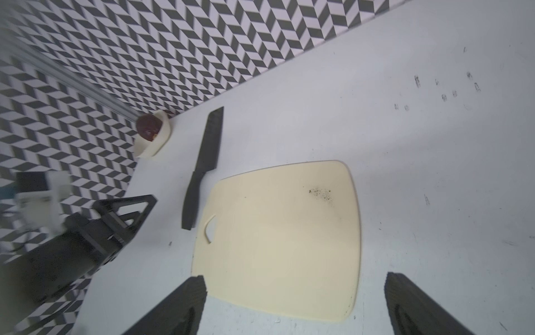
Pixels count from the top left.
What is the separation between the fingertips and the black knife at (207, 154)? A rough figure will do. -> About 366 mm.
Sideways adjustment for the cream cutting board at (284, 237)? A rough figure will do. -> Right by 12 mm.
how much further forward from the gripper tips to the cream cutting board at (284, 237)
A rough figure will do. -> About 134 mm.
